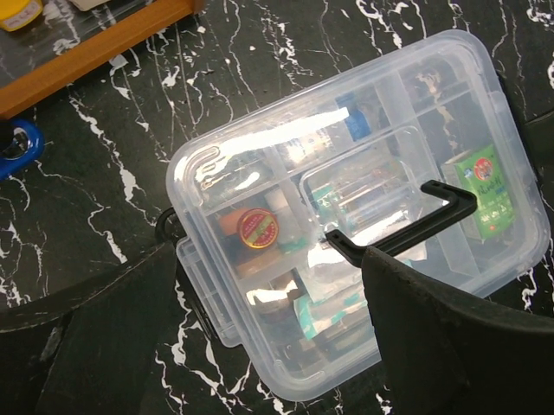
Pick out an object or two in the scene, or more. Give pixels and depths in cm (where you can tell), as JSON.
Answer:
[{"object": "round red-topped tin", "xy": [257, 226], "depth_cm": 19.1}, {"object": "clear lid", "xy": [286, 165]}, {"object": "green carton", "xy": [484, 189], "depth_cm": 21.9}]

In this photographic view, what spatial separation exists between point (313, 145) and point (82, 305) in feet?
0.48

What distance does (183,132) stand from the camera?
30.7 cm

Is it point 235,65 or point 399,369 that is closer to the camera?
point 399,369

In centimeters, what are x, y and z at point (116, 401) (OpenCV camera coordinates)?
(-4.4, 5.4, 9.5)

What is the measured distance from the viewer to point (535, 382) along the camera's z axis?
55mm

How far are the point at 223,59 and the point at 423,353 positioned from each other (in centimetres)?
29.8

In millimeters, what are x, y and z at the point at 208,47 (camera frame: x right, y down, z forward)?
(-57, -149, 309)

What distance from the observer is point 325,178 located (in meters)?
0.20

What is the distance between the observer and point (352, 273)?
0.21 m

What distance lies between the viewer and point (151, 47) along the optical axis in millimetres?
300

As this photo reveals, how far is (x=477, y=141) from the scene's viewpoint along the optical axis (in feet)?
0.71

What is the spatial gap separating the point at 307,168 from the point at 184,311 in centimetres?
19.2

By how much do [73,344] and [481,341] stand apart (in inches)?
3.31

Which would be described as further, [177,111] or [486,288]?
[177,111]

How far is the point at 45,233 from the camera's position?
0.939 ft

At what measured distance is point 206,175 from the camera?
18.3 centimetres

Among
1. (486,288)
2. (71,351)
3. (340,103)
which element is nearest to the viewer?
(71,351)
